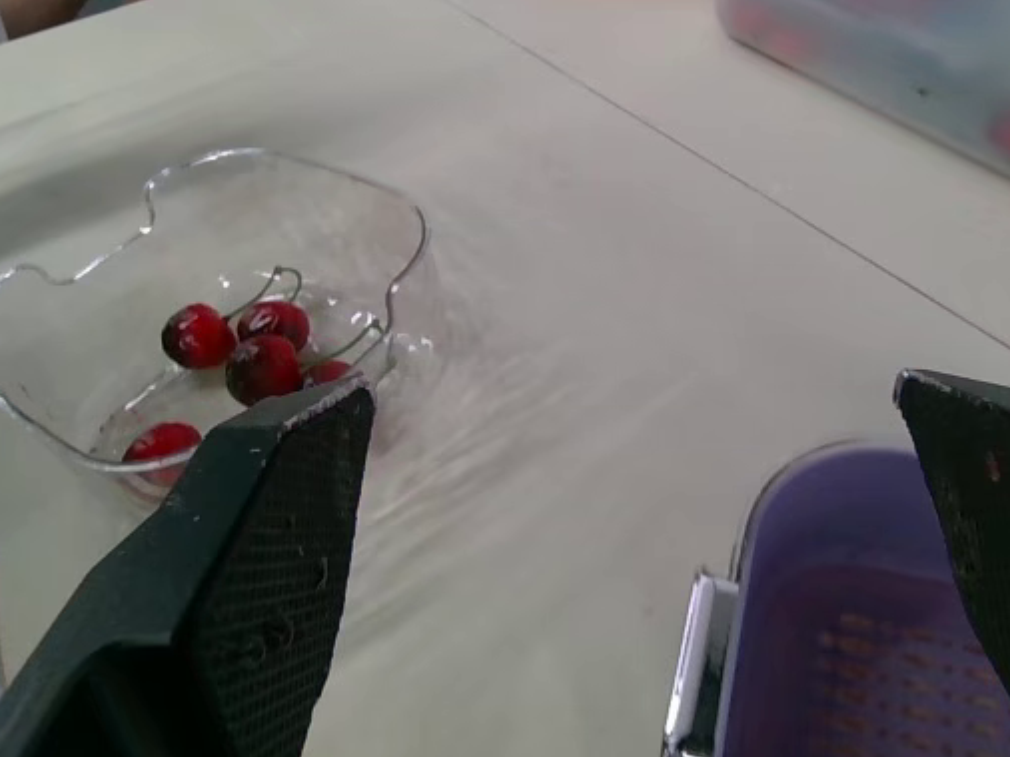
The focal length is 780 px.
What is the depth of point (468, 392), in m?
0.34
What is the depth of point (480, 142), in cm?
48.5
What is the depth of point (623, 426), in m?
0.32
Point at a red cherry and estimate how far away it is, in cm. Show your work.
Position in the image: (198, 338)
Edge pixels: (176, 361), (221, 315)
Apparent size = sqrt((221 - 176)^2 + (361 - 315)^2) = 64 px
Real size: about 2.8 cm
Depth = focal length * real size / apparent size = 780 * 2.8 / 64 = 34.1 cm
